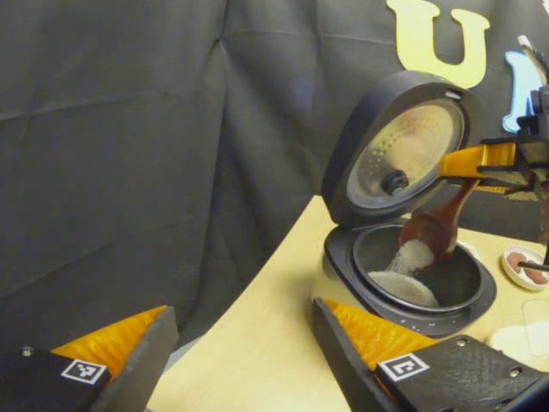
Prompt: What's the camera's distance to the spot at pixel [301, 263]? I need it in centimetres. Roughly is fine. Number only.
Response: 61

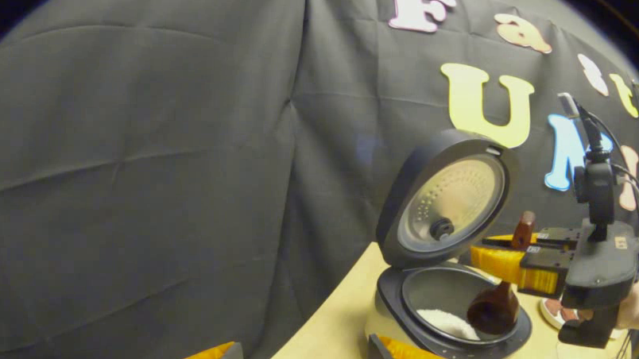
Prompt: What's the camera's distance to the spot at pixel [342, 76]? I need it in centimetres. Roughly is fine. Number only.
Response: 89

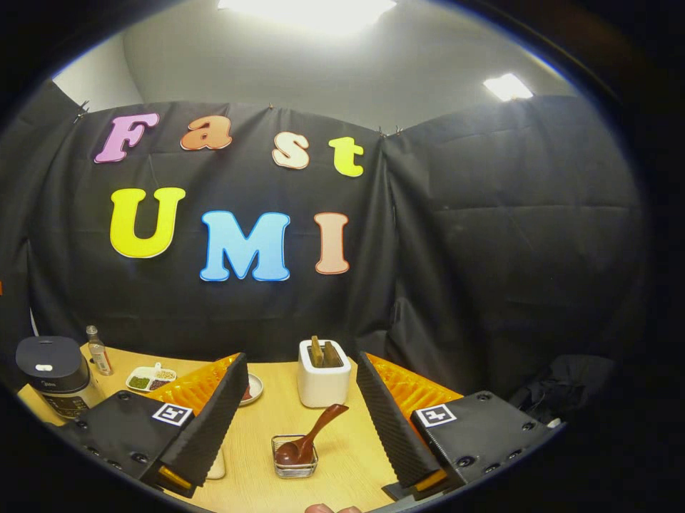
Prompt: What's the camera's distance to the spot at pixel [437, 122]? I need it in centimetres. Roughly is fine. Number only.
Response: 101

